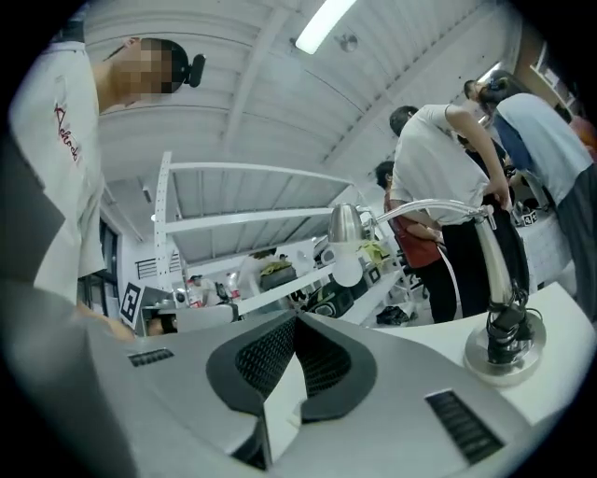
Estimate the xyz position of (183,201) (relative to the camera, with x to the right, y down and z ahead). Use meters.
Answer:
(-0.885, -0.288, 0.896)

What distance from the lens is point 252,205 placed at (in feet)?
4.52

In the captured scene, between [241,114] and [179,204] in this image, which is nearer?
[179,204]

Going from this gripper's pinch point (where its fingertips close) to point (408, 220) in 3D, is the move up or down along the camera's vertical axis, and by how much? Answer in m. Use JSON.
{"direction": "up", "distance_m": 0.175}

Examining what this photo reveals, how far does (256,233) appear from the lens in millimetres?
1024

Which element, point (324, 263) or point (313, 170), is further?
point (313, 170)

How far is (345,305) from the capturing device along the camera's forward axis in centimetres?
101.2

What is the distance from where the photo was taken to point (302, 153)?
228.5cm

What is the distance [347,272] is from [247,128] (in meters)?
2.08

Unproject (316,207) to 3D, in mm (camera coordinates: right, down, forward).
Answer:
(277, -454, 2045)

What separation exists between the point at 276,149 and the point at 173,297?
2.37 meters

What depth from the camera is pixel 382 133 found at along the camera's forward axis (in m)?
2.35

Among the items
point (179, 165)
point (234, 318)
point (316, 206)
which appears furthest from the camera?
point (316, 206)

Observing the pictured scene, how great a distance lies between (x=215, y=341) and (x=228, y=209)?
1.40m

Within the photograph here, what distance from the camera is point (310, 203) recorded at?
6.099 feet

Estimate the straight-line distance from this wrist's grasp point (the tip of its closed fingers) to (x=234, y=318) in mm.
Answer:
98

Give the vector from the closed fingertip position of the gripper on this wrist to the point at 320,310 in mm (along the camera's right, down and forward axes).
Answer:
(180, 503, 908)

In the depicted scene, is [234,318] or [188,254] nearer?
[234,318]

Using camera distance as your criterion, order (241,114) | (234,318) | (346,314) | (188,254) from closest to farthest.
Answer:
(234,318), (188,254), (346,314), (241,114)

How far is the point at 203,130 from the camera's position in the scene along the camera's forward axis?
124.8cm

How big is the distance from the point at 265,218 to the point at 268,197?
0.66m

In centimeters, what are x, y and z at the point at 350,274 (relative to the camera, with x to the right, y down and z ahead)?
(7.9, 5.5, 20.3)

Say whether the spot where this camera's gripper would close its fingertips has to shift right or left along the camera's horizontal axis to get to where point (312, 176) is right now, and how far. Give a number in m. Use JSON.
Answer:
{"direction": "right", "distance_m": 0.154}

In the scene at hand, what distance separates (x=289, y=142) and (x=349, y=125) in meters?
1.11

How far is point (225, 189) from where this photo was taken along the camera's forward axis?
3.318ft

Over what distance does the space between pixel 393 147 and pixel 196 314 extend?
14.844 feet

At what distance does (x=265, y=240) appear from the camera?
1229 millimetres
